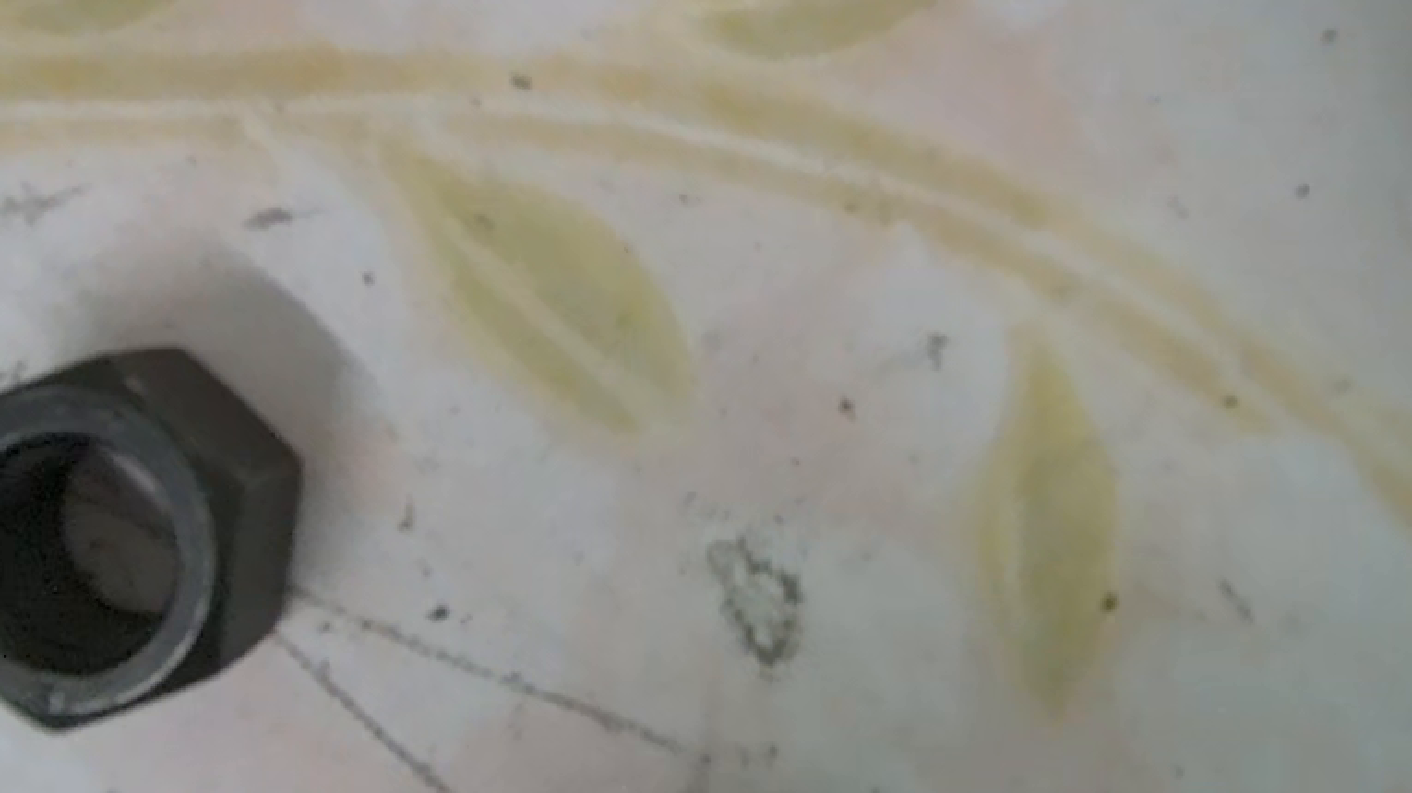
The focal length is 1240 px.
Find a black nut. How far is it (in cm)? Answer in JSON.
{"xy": [63, 568], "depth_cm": 9.8}
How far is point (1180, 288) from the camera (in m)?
0.095
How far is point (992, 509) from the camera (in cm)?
9.7
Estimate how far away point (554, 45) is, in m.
0.097
